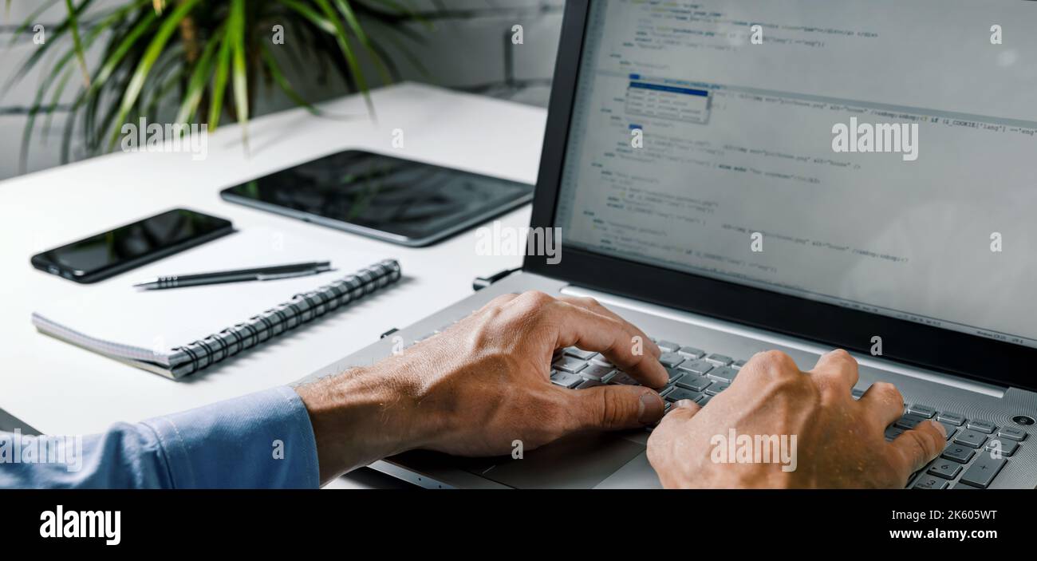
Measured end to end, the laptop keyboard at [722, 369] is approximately 310 millimeters.
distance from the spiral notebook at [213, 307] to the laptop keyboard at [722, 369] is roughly 312 millimeters
